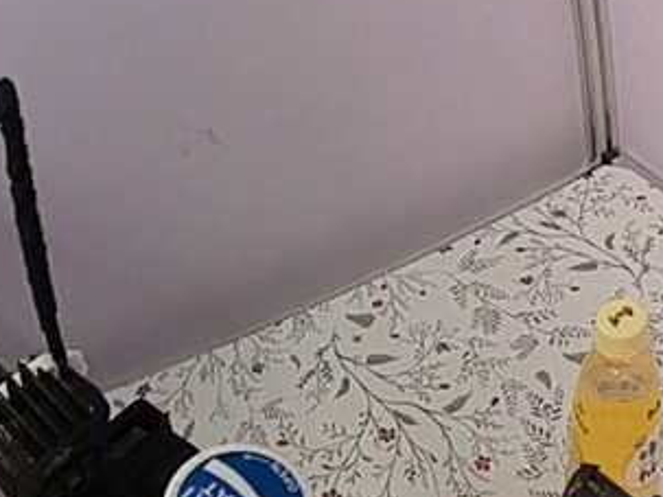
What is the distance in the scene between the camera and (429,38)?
0.74 meters

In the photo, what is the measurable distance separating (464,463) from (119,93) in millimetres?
446

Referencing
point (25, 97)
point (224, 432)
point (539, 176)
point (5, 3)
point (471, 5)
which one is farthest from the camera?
point (539, 176)

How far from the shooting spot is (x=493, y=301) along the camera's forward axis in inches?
28.66

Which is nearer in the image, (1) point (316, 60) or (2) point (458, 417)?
(2) point (458, 417)

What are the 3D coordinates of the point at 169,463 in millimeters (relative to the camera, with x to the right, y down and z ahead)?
(-56, 77, 255)

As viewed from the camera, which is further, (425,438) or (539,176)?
(539,176)

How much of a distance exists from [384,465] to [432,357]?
121mm

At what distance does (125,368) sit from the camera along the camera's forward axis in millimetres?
828

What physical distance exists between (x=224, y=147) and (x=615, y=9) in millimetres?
448

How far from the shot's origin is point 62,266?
731mm

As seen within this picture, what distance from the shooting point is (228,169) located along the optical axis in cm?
73.8

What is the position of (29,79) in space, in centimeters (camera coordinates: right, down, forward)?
(-27.1, -14.8, 62.0)

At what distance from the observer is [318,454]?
64.0 cm

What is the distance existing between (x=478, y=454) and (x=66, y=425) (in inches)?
18.50

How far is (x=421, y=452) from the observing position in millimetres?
614

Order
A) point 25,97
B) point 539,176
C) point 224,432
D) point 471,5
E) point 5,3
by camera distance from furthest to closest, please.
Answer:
point 539,176 > point 471,5 > point 224,432 > point 25,97 > point 5,3

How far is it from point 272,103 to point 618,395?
0.45 metres

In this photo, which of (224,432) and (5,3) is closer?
(5,3)

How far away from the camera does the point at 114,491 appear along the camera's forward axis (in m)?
0.24

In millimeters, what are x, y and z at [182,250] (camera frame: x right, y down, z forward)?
(-155, 3, 769)

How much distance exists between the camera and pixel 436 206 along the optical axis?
0.86 meters

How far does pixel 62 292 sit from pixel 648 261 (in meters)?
0.60
